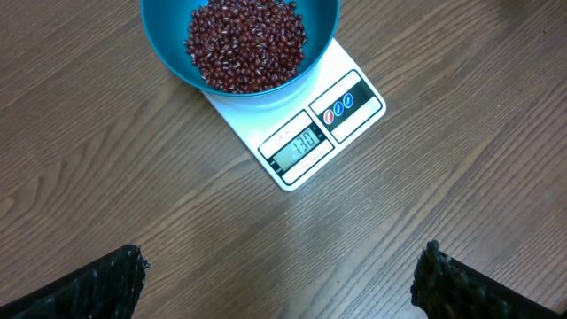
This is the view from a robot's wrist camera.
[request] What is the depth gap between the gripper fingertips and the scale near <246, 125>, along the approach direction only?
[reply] Only counting the approach direction, the scale near <246, 125> is forward of the fingertip plane by 22.3 cm.
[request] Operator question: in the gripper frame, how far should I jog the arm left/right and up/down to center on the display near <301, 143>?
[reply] The in-plane displacement from the gripper axis to the display near <301, 143> amounts to 1.9 cm right and 5.1 cm down.
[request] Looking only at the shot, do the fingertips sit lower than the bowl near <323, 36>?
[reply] Yes.
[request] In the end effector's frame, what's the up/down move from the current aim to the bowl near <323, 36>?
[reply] For the arm to point straight at the bowl near <323, 36>, its up/down shift in the gripper's own frame is 5.8 cm up.
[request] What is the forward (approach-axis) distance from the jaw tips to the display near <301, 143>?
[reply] In the gripper's forward direction, the gap from the tips to the display near <301, 143> measures 22.2 cm.
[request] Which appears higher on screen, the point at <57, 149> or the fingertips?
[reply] The point at <57, 149> is higher in the 2D image.
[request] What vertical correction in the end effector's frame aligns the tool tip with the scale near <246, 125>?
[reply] For the arm to point straight at the scale near <246, 125>, its up/down shift in the gripper's own frame is 3.0 cm down.
